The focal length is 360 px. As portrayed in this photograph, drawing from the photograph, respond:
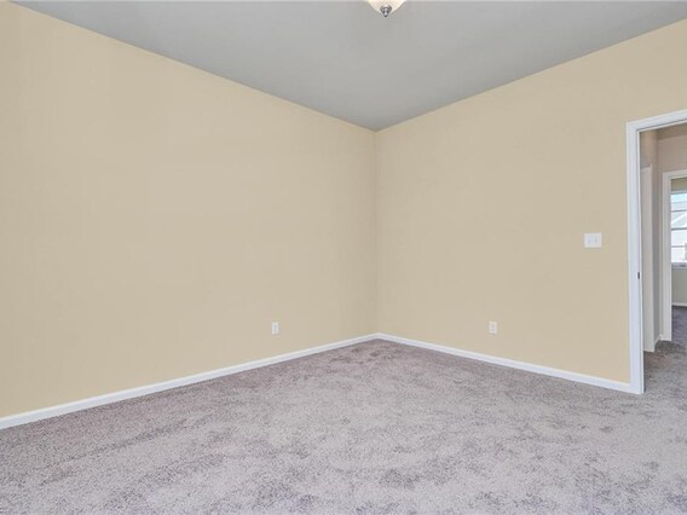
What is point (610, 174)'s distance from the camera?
2.84 meters

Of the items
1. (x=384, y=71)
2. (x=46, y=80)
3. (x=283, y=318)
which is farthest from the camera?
(x=283, y=318)

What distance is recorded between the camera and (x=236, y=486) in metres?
1.70

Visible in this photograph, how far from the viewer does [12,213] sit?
2340 millimetres

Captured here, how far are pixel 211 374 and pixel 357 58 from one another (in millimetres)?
2956

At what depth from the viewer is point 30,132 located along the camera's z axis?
241 centimetres

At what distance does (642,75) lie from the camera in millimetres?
2685

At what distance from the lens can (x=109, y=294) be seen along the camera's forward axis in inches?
106

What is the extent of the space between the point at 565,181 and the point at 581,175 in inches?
4.8

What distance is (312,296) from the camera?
13.1 ft

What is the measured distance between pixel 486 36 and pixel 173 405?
3539 mm

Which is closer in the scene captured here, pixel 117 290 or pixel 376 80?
pixel 117 290

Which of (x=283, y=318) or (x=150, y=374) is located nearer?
(x=150, y=374)

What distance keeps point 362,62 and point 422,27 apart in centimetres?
62

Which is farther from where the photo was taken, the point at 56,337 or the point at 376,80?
the point at 376,80

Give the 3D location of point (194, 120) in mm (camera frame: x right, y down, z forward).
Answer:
(-1280, -1176, 3110)

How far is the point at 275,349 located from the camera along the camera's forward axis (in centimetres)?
365

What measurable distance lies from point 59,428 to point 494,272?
3.64 metres

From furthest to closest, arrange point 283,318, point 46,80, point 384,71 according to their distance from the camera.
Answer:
1. point 283,318
2. point 384,71
3. point 46,80

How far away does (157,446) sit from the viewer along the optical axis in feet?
6.77

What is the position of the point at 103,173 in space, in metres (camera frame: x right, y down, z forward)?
(-1.77, -0.62, 2.68)

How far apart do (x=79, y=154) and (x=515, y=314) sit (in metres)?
3.82

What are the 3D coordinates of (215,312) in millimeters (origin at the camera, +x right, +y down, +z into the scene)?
(-1141, 494, 3242)
